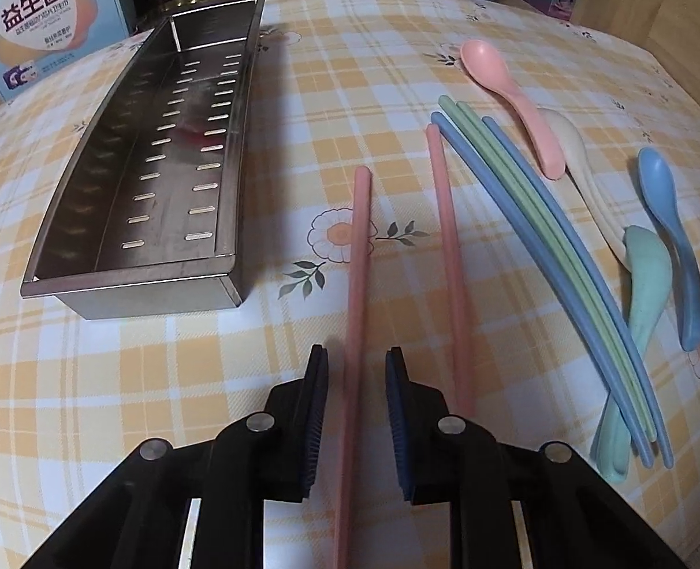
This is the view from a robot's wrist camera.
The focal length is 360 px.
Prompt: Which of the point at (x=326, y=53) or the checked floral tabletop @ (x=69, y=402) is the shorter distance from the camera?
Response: checked floral tabletop @ (x=69, y=402)

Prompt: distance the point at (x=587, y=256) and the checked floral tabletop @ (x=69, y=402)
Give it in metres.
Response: 0.254

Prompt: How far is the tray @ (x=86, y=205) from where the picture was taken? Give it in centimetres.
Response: 14.0

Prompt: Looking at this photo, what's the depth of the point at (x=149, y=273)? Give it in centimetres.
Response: 10.4

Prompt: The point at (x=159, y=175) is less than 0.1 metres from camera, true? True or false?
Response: false

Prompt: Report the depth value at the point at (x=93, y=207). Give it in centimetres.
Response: 14.6

